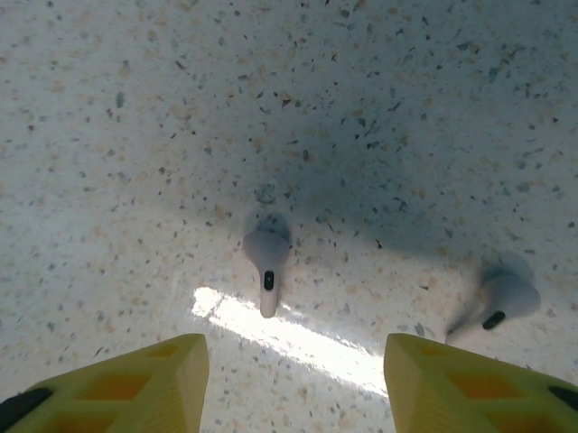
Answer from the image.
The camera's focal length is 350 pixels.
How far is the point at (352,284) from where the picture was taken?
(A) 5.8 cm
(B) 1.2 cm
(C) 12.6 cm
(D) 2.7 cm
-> C
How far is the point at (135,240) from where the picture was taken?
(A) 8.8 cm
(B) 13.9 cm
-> B
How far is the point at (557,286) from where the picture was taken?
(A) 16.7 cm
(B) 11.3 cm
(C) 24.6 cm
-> B
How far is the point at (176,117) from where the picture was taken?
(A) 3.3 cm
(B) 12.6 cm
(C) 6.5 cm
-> B
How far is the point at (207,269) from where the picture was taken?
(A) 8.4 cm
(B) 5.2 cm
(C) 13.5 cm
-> C
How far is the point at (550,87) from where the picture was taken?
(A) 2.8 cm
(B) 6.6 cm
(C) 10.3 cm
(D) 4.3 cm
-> C
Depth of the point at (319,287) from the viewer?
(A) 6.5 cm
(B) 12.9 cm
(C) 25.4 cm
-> B
